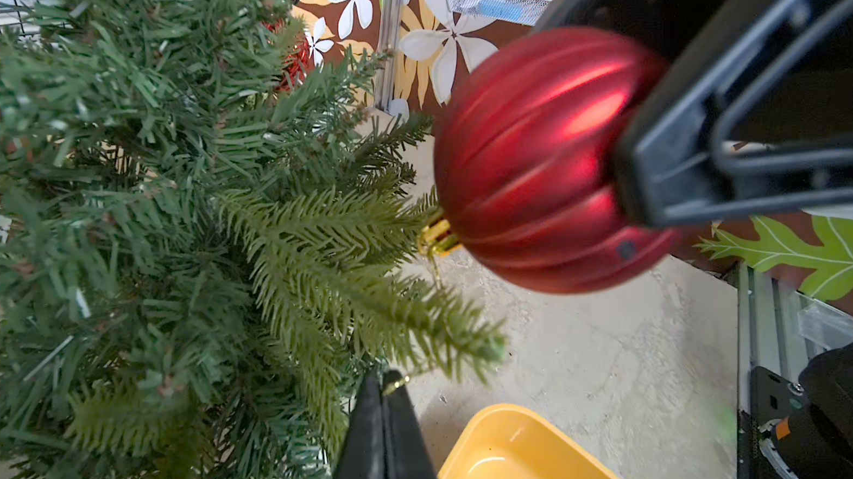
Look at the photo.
the yellow tray at 515,467 or the faceted red ornament at 541,110 closer to end-of-arm tool = The faceted red ornament
